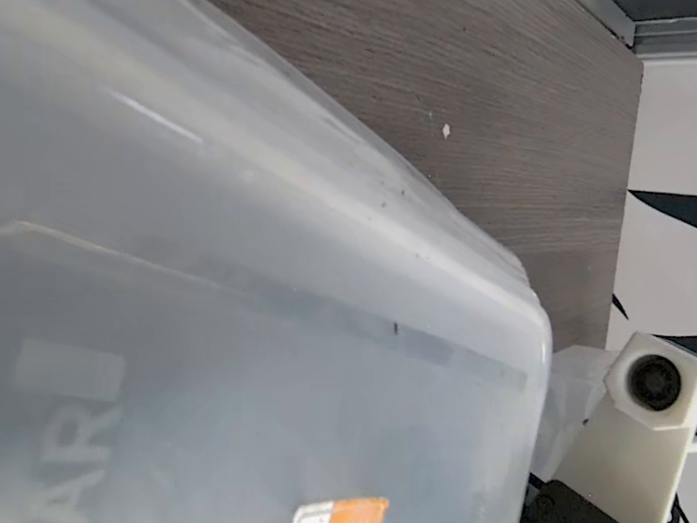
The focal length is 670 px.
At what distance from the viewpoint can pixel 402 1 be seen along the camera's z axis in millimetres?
314

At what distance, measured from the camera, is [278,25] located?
25.0 centimetres

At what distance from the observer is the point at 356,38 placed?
0.948 feet

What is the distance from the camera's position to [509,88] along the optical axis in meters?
0.423

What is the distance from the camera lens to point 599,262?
64.0cm

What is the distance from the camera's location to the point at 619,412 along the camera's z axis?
0.257m

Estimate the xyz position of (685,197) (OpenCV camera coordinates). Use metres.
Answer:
(0.346, -0.060, 0.706)

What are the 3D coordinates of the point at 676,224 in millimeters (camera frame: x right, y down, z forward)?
(340, -34, 711)

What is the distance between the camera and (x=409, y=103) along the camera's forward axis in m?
0.331

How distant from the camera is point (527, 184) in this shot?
1.539ft

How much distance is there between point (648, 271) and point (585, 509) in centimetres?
53.2

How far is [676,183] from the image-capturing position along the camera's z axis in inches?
27.95

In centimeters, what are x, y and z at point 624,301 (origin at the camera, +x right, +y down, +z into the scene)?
(29.9, 4.3, 73.8)
